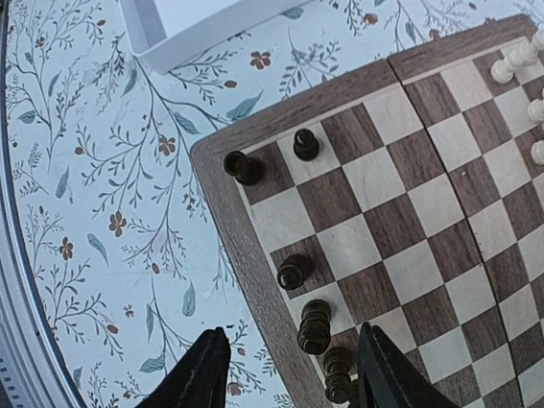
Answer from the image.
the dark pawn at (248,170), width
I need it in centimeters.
1.3 cm

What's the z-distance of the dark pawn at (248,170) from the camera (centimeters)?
17.5 cm

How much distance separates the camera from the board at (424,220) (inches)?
7.1 in

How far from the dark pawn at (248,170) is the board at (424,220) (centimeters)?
10.7 cm

